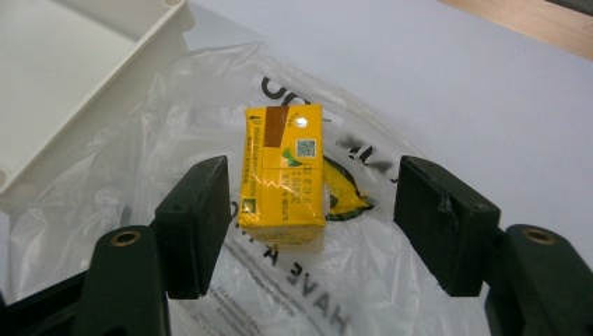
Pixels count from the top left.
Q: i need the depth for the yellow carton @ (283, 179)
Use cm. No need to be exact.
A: 14 cm
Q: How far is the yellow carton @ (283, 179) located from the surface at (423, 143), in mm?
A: 167 mm
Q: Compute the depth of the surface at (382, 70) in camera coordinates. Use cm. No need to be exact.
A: 29 cm
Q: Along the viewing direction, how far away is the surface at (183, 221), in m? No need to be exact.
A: 0.07 m
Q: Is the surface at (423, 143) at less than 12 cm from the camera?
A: no
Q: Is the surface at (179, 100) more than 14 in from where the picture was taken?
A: no
